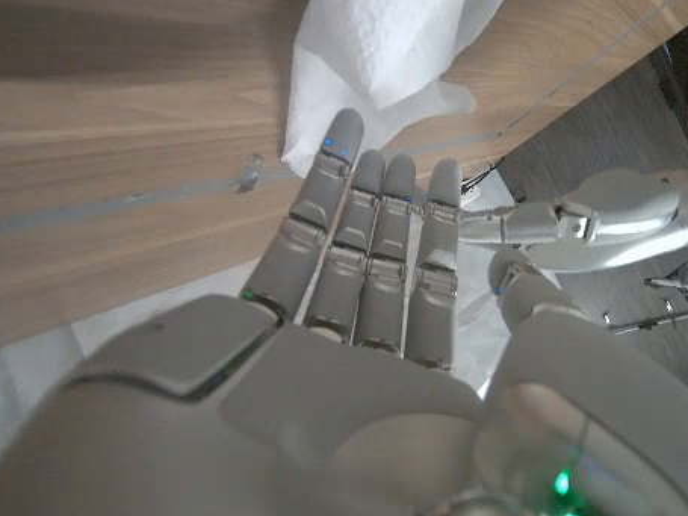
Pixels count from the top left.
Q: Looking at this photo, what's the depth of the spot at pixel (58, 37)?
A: around 14.3 centimeters
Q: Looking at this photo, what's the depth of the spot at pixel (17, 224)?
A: around 23.2 centimeters
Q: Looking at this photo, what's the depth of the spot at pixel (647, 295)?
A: around 138.1 centimeters
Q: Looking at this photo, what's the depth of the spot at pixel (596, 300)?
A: around 156.1 centimeters
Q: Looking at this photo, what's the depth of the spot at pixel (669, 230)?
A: around 18.1 centimeters
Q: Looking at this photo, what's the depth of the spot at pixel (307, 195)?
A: around 11.6 centimeters
